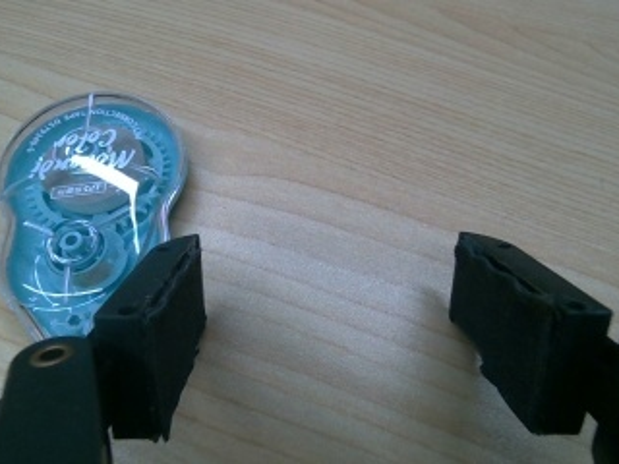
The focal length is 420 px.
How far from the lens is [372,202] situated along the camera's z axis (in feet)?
0.42

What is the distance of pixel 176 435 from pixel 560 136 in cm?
14.9

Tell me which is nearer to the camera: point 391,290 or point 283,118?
point 391,290

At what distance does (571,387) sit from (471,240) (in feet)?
0.11

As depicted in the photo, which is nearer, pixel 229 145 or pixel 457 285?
pixel 457 285

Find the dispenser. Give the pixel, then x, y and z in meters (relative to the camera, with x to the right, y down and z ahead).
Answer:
(80, 219), at (-0.059, -0.003, 0.106)

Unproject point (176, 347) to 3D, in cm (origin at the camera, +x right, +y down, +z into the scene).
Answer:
(-2.3, 2.0, 7.2)

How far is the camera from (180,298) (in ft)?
0.24

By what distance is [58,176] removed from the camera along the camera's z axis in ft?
0.36

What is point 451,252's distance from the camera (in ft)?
0.40

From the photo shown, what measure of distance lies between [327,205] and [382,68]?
0.07m

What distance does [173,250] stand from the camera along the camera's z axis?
0.08 metres

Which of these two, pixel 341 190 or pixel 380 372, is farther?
pixel 341 190

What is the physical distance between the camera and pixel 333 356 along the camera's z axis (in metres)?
0.10

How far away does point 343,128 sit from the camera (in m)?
0.14

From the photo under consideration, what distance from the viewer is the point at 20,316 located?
0.10 meters

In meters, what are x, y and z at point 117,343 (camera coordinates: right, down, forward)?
(-0.028, 0.016, 0.060)

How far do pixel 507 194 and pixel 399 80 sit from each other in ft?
0.19
